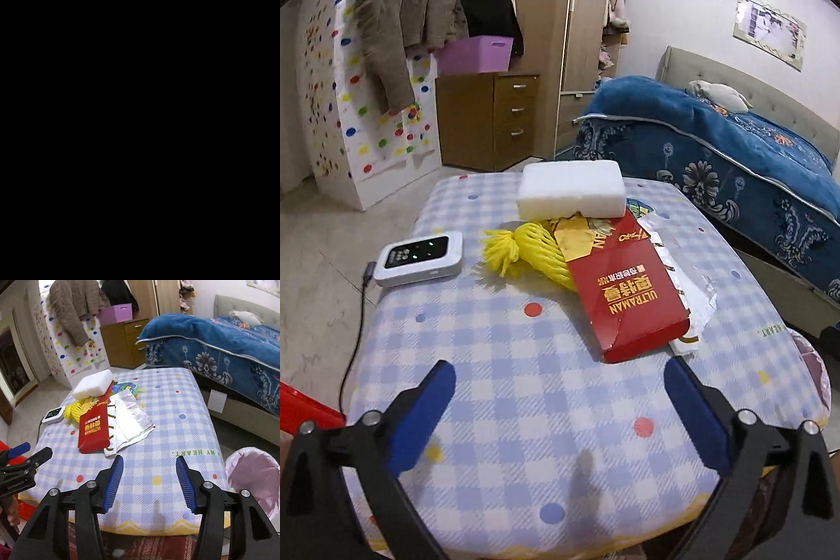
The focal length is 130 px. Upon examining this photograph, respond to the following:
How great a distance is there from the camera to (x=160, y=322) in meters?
0.43

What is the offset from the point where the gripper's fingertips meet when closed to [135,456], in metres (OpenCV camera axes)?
(-0.018, 0.021, 0.100)

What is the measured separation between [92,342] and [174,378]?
1.44 m

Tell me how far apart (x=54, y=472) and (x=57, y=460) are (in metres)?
0.03

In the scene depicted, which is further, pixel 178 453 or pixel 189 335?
pixel 189 335

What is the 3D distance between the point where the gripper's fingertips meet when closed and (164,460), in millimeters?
94

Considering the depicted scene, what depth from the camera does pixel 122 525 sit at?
0.15 m

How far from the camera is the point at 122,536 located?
0.14 m

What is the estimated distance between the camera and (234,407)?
501 mm

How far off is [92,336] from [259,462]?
6.079 ft

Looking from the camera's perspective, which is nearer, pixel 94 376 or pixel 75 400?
pixel 94 376

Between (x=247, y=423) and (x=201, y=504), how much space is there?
0.66m

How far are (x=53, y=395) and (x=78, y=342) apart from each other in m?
0.84

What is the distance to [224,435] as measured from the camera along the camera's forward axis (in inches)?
26.62

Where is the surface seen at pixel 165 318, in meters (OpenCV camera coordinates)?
(0.096, -0.430, 0.430)

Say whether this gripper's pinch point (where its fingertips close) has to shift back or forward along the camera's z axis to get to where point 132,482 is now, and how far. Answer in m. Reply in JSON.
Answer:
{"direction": "forward", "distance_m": 0.066}

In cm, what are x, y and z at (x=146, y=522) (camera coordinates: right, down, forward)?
(0.7, 14.2, 14.5)

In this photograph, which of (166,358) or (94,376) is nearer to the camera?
(94,376)

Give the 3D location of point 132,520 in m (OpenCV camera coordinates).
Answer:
(-0.014, 0.142, 0.150)

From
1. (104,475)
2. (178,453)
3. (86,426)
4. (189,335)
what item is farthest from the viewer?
(189,335)

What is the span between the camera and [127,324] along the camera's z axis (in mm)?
1122

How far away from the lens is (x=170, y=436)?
0.24 meters

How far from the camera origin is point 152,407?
31.1 cm

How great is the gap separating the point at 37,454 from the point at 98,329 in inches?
67.91

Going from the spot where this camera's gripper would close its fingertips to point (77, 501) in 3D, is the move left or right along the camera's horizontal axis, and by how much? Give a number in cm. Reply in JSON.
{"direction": "left", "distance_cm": 4.7}

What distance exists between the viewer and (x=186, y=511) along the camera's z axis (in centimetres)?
14.6

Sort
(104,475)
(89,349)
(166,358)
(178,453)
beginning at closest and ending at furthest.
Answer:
(104,475) → (178,453) → (166,358) → (89,349)
